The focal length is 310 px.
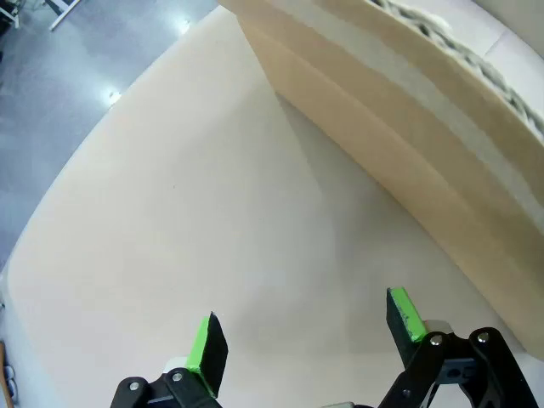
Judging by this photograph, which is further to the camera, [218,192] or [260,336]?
[218,192]

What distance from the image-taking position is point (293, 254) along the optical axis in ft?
0.820

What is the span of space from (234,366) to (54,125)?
2.053 meters

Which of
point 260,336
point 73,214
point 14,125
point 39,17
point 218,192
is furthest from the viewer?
point 39,17

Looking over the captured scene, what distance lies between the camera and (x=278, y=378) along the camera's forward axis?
23.8cm

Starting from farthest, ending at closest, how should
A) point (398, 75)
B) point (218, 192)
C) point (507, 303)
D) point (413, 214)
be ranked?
point (218, 192), point (413, 214), point (507, 303), point (398, 75)

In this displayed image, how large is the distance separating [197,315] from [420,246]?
0.201 metres

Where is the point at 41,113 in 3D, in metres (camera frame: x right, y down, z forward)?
(-1.632, -0.668, 1.695)

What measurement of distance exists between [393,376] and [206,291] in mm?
180

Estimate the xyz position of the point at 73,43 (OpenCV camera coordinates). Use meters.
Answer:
(-1.465, -1.217, 1.732)

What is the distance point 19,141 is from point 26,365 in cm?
221.3

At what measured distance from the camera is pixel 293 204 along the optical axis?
0.256 meters

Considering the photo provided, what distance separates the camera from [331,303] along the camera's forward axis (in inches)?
9.37

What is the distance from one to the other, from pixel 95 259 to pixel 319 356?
249 mm

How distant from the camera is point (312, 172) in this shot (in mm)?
255

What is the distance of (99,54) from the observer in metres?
1.604

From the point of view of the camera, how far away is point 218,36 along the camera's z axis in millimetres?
297

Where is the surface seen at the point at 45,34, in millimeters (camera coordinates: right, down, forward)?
(-2028, -1560, 1920)

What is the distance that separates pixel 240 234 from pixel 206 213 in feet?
0.120

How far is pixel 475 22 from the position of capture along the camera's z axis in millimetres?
234

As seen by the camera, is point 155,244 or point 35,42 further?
point 35,42

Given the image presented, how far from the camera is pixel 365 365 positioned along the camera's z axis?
22.4 centimetres

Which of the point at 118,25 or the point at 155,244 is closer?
the point at 155,244
